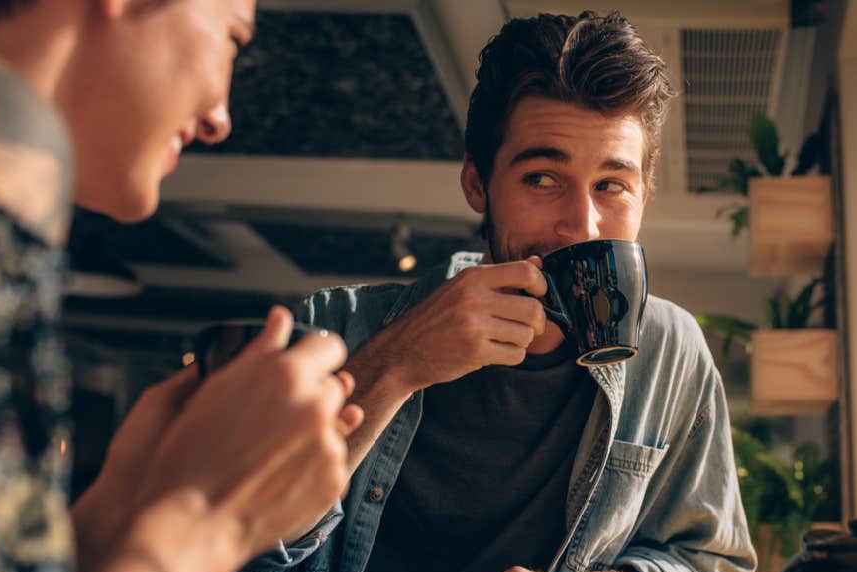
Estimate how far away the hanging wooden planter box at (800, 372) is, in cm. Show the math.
Endpoints: (750, 372), (839, 372)
Physical size: about 27.7 cm
Apparent size = 839 - 750 = 89 px
Focal length: about 1040 px
Distance = focal length * physical size / apparent size = 1040 * 27.7 / 89 = 323.7 cm
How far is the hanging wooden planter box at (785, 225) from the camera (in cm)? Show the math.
Endpoints: (789, 177), (789, 276)
Physical size: about 31.5 cm
Apparent size = 276 - 177 = 99 px
Distance = focal length * physical size / apparent size = 1040 * 31.5 / 99 = 330.9 cm
